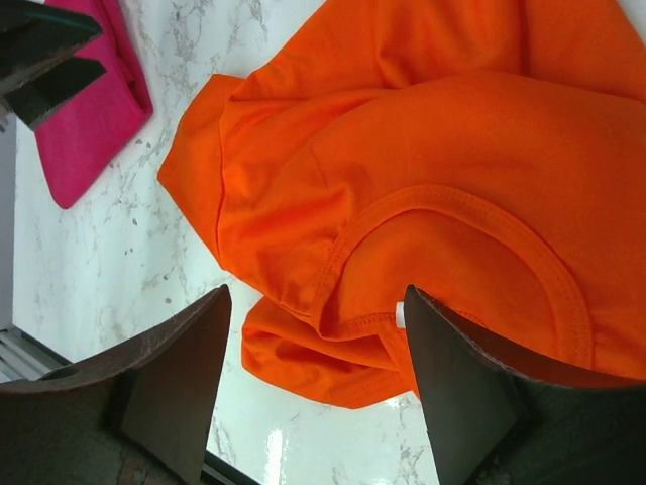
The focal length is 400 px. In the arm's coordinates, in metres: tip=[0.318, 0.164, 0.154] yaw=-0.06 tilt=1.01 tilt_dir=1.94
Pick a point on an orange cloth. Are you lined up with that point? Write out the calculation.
Orange cloth: pixel (449, 147)
Where the gripper would land if lowered vertically: (408, 280)
Offset right in the image ≈ 0.026 m
Offset up in the image ≈ 0.074 m
Image right, in the arm's axes = (cos(yaw), sin(yaw)) = (cos(-0.06), sin(-0.06)) = (0.998, -0.060)
Image up, in the arm's axes = (-sin(yaw), cos(yaw)) = (0.060, 0.998)
Move = offset right * image right + offset up * image up = 0.026 * (0.998, -0.060) + 0.074 * (0.060, 0.998) = (0.030, 0.072) m
Target = tip + move = (0.318, 0.164) + (0.030, 0.072) = (0.348, 0.236) m
Distance to move = sqrt(0.030^2 + 0.072^2) = 0.078 m
Lined up (within 0.02 m)? 0.078 >= 0.02, so no
